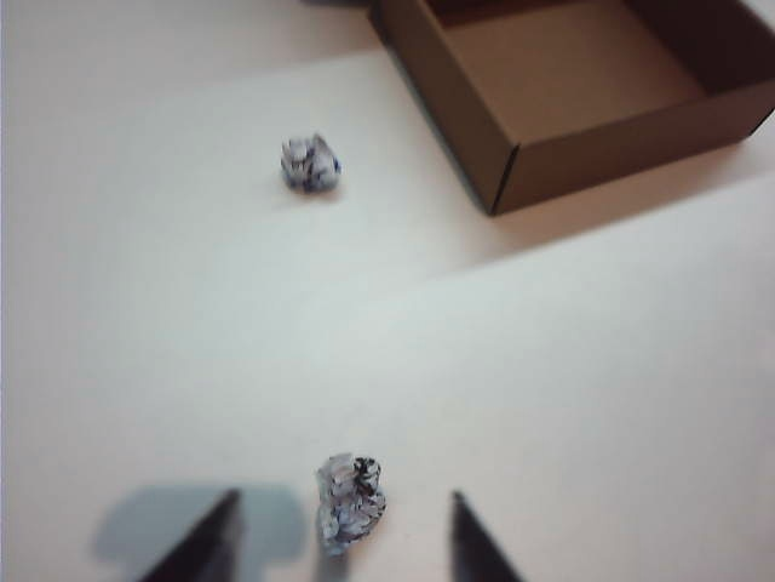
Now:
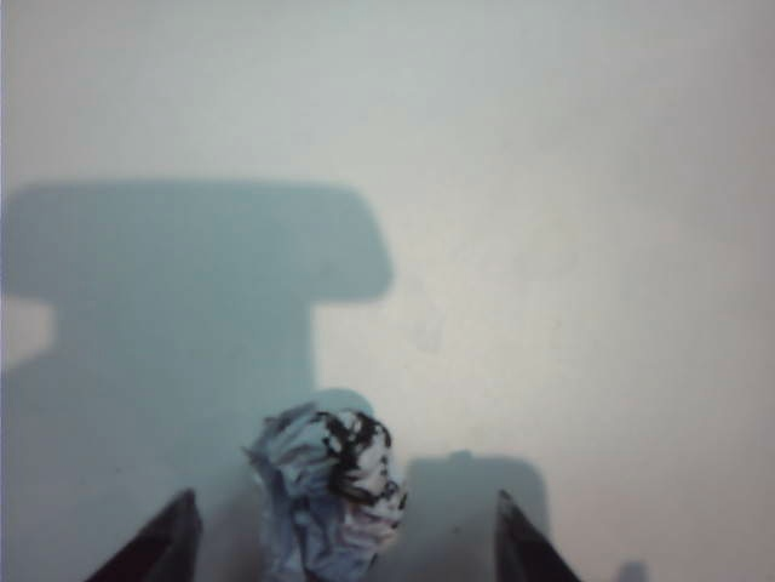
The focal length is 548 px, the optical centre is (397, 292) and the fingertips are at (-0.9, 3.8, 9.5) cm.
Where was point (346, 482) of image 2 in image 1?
[362, 480]
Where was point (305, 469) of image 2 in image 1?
[344, 479]
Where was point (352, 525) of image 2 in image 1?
[362, 506]
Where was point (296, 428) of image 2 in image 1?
[341, 460]
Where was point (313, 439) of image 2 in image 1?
[349, 464]
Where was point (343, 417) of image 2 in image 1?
[362, 456]
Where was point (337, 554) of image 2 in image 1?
[353, 520]
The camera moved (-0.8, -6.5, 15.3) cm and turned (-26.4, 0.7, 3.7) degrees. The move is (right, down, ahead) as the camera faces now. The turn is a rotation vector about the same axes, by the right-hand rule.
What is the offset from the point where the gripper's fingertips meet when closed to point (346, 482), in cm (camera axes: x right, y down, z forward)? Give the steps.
Match in image 1: (362, 480)
Lens distortion: small
With the camera's turn undone = (362, 480) rotated by (26.4, -0.7, -3.7) degrees = (361, 222)
Disparity in y = 222 - 482 = -260 px
Pixels from centre = 222 - 292 = -70 px
Depth = (focal length * move down - pixels from centre * move ahead) / disparity = (548 * (-6.5) - (-70) * 15.3) / (-260) = (-3562 - (-1071)) / (-260) = -2491 / (-260) = 9.6 cm
Right of the camera = (x - centre x) * depth / focal length = (346 - 397) * 9.6 / 548 = -0.9 cm
Down from the camera = (y - centre y) * depth / focal length = (482 - 292) * 9.6 / 548 = 3.3 cm
Offset = (right, down, depth) - fingertips = (-0.9, 3.3, 9.6) - (-0.9, 3.8, 9.5) = (0.0, -0.5, 0.1) cm
If I closed now, would that point be between the fingertips? yes
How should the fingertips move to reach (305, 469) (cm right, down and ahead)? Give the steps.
Match in image 1: (344, 479)
Lens distortion: small
With the camera's turn undone = (344, 479) rotated by (26.4, -0.7, -3.7) degrees = (343, 223)
Disparity in y = 223 - 469 = -246 px
Pixels from centre = 223 - 292 = -69 px
Depth = (focal length * move down - pixels from centre * move ahead) / disparity = (548 * (-6.5) - (-69) * 15.3) / (-246) = (-3562 - (-1055.7)) / (-246) = -2506.3 / (-246) = 10.2 cm
Right of the camera = (x - centre x) * depth / focal length = (305 - 397) * 10.2 / 548 = -1.7 cm
Down from the camera = (y - centre y) * depth / focal length = (469 - 292) * 10.2 / 548 = 3.3 cm
Offset = (right, down, depth) - fingertips = (-1.7, 3.3, 10.2) - (-0.9, 3.8, 9.5) = (-0.8, -0.5, 0.7) cm
If I closed now, would that point be between the fingertips? maybe
